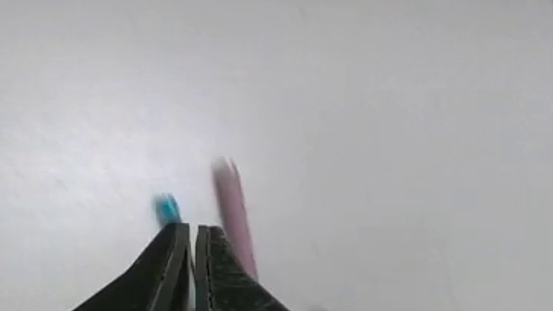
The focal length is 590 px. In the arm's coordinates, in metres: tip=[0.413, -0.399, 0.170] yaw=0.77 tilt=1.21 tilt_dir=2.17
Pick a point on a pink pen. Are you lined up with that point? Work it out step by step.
Pink pen: pixel (226, 170)
Going straight down, the gripper lands at: (67, 288)
Offset right in the picture ≈ 0.084 m
Offset up in the picture ≈ 0.068 m
Picture right, in the arm's axes = (cos(yaw), sin(yaw)) = (cos(0.77), sin(0.77)) = (0.718, 0.696)
Picture up, in the arm's axes = (-sin(yaw), cos(yaw)) = (-0.696, 0.718)
Move = offset right * picture right + offset up * picture up = 0.084 * (0.718, 0.696) + 0.068 * (-0.696, 0.718) = (0.013, 0.107) m
Target = tip + move = (0.413, -0.399) + (0.013, 0.107) = (0.426, -0.292) m
Length of the move = sqrt(0.013^2 + 0.107^2) = 0.108 m
Lined up (within 0.02 m)? 0.108 >= 0.02, so no
